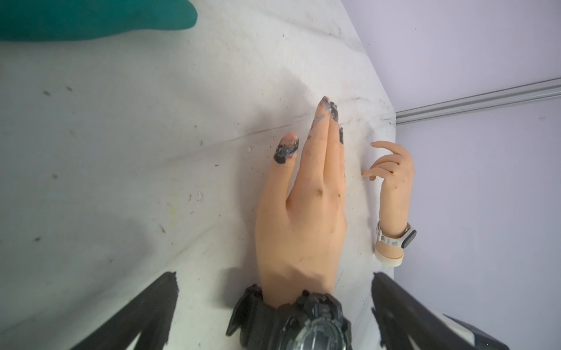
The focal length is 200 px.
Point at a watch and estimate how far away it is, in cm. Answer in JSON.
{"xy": [303, 324], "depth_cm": 11.5}
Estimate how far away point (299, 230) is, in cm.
13.6
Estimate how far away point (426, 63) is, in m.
0.442
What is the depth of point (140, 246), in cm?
10.4
